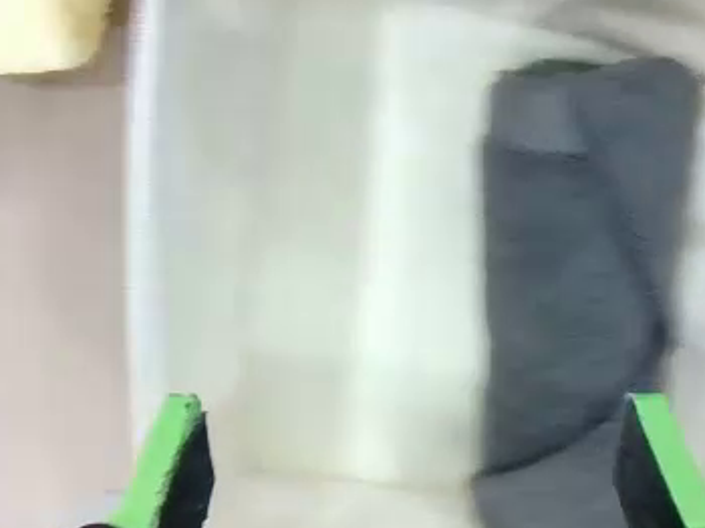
> Which of these is closer to the viewer: point (540, 142) or point (198, 375)?
point (540, 142)
> What's the camera-distance offset of point (29, 148) beyond the dark grey towel seen at (579, 260), in millimeters? Number only.
71
> Point (554, 256) — depth, in millimeters? Number only.
243
> how far away is point (341, 398) from the camera in this shot
Report lengths in millimeters. Number only.
339
> Estimate the distance between the camera and point (49, 11). Report lengths in millimeters. Number only.
231
> Camera-to-point (583, 520) range, in millimeters? Number only.
273
